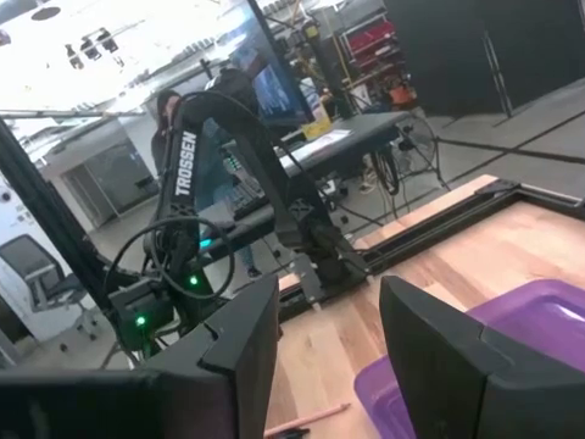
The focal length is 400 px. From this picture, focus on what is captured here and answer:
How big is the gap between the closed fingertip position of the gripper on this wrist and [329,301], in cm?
61.5

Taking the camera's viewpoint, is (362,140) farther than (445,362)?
Yes

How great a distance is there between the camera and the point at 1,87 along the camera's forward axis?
11.953 feet

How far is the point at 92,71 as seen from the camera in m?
3.852

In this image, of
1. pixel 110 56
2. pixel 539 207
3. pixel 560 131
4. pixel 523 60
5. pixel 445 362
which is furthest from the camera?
pixel 110 56

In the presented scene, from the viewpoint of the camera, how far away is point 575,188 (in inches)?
87.20

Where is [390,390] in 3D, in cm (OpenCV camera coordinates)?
(11.5, 20.0, 46.0)

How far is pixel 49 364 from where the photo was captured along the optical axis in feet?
11.448

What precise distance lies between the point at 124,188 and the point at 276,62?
3.721m

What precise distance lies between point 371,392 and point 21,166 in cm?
58.9

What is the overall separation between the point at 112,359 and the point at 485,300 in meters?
3.170

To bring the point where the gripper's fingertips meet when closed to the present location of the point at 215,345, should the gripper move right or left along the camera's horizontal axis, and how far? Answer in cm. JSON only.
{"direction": "left", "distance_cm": 2.3}

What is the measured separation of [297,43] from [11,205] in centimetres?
359.4

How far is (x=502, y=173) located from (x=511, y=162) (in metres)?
0.181

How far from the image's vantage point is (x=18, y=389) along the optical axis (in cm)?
3.5

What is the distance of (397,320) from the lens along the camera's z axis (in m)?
0.091

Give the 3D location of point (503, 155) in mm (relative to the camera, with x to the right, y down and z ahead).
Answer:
(1658, -501, 3092)

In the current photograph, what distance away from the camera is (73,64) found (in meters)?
3.786

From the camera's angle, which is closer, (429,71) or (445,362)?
(445,362)

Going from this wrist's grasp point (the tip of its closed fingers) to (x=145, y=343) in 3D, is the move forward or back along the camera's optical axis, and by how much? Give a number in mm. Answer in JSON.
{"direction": "forward", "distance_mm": 371}

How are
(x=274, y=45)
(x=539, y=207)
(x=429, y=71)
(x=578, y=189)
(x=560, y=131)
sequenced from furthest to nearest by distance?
(x=429, y=71)
(x=560, y=131)
(x=578, y=189)
(x=274, y=45)
(x=539, y=207)

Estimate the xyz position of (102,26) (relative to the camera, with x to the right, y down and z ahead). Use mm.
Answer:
(-1815, -1850, 3769)

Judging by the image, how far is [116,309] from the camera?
19.27 inches

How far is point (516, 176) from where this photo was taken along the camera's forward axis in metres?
2.696

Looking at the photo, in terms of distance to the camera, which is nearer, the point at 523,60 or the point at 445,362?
the point at 445,362

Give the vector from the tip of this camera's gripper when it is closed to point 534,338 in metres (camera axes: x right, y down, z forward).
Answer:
(0.259, 0.113, 0.328)

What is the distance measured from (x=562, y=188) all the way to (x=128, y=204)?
3970mm
